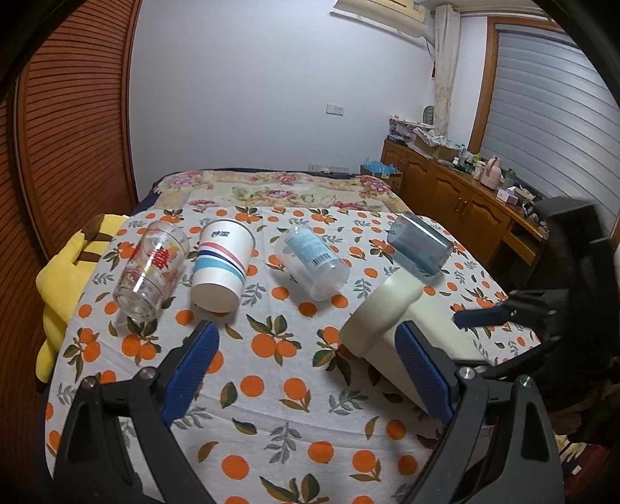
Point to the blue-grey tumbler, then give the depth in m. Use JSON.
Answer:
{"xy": [420, 244], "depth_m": 0.335}

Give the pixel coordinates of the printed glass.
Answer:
(151,267)

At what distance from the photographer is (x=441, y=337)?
155mm

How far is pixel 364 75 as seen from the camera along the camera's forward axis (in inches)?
66.33

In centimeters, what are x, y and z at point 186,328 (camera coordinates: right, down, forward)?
(-12.4, 7.2, 21.2)

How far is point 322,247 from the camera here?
0.867 ft

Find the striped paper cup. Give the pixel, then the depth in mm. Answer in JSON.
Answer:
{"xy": [223, 267], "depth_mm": 217}

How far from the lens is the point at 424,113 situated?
78.02 inches

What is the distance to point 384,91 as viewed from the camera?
5.968ft

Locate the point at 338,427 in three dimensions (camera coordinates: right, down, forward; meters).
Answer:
(0.025, 0.141, 0.160)

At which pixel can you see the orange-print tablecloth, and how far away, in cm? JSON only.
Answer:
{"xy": [279, 387], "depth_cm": 18.3}

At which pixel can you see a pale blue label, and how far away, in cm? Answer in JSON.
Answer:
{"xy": [314, 261], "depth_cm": 25.1}

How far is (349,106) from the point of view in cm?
187.6

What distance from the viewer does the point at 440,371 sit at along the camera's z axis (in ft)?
0.230

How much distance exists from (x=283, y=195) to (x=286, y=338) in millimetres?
1001

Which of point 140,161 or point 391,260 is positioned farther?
point 140,161

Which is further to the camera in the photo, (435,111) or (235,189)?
(435,111)

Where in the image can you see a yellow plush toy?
[65, 279]

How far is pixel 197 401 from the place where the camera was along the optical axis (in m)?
0.157

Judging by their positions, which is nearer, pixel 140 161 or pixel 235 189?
pixel 235 189

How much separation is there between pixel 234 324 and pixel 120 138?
1.156 meters

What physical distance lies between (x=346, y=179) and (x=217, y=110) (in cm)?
127.8

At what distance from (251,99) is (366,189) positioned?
50.89 inches
